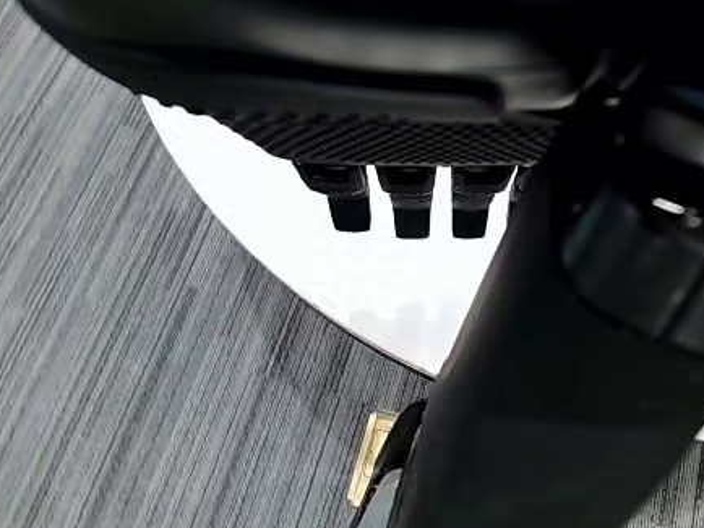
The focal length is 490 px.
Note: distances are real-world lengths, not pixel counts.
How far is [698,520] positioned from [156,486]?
29.61 inches

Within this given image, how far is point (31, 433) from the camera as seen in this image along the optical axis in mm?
774

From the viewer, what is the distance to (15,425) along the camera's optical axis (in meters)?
0.784

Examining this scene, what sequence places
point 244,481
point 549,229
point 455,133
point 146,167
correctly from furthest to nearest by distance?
point 146,167 > point 244,481 > point 455,133 > point 549,229

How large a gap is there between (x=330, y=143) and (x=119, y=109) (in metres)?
0.997

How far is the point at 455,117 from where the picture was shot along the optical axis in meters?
0.062

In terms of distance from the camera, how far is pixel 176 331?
0.795 m

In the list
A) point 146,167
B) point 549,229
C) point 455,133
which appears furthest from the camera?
point 146,167

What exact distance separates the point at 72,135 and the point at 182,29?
1.033 metres

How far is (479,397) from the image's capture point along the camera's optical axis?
0.059 metres

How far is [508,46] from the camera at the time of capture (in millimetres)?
49

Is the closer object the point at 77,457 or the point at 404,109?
the point at 404,109

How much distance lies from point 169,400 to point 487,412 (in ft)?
2.523

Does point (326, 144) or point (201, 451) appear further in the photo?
point (201, 451)

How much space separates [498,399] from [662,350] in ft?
0.067

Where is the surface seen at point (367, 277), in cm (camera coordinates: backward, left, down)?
(-29.6, -1.0, 0.9)

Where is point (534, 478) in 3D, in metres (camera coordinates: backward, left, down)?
(-0.059, -0.023, 0.028)

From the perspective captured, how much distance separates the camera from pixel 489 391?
0.058 metres

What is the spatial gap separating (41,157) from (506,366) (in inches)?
41.80

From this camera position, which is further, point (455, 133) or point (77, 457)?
point (77, 457)

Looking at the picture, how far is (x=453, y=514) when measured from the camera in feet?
0.243

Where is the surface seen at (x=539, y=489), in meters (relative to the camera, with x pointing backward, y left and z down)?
(-0.060, -0.024, 0.030)

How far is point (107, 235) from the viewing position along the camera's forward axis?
2.880 ft
